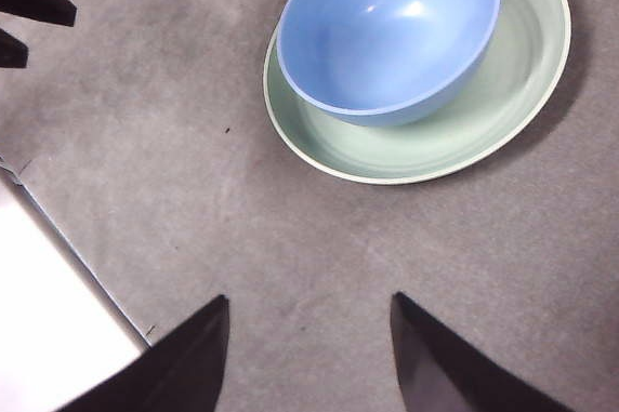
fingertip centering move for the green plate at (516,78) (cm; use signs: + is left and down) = -13.0, -2.8
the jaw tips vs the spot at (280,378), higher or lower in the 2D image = higher
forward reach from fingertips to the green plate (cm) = 20.6
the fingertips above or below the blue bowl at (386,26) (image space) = below
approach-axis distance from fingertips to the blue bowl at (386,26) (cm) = 26.6
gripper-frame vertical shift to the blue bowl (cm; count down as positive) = -5.7
